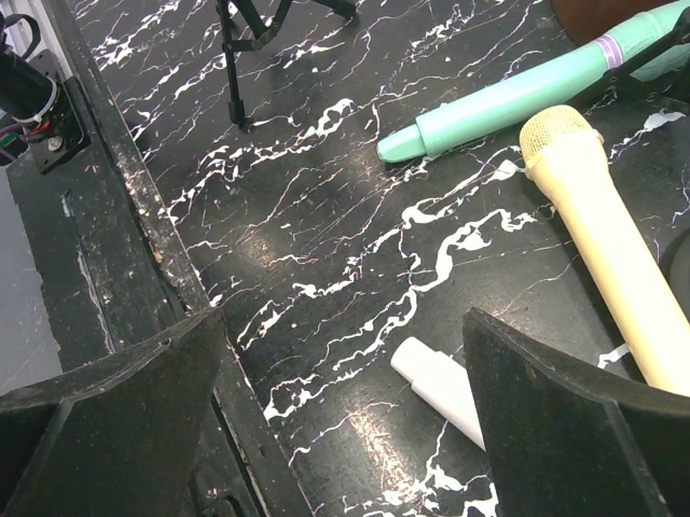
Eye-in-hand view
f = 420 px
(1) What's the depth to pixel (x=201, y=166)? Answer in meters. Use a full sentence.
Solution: From the lens, pixel (x=201, y=166) is about 0.412 meters away.
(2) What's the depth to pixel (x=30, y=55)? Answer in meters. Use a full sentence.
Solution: From the lens, pixel (x=30, y=55) is about 0.573 meters away.
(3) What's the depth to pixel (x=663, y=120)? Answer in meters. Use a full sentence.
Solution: From the lens, pixel (x=663, y=120) is about 0.296 meters away.
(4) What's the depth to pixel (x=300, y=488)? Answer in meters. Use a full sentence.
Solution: From the lens, pixel (x=300, y=488) is about 0.290 meters away.
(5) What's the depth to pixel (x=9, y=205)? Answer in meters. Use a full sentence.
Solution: From the lens, pixel (x=9, y=205) is about 0.482 meters away.
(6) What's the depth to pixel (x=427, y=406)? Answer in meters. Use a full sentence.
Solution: From the lens, pixel (x=427, y=406) is about 0.282 meters away.
